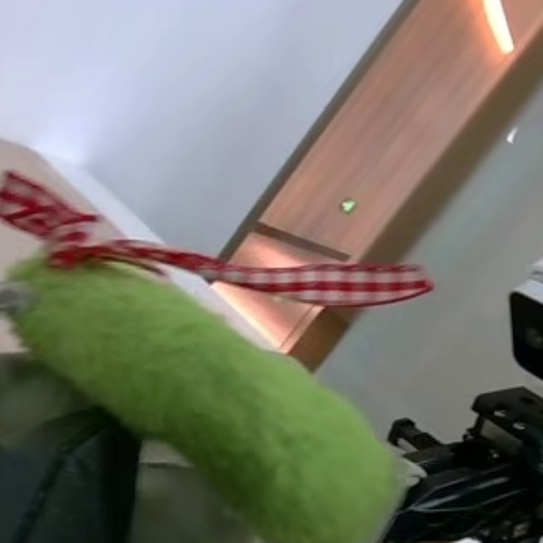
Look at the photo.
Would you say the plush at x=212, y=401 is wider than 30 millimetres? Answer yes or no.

no

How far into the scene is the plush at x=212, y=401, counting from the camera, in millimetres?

approx. 82 millimetres

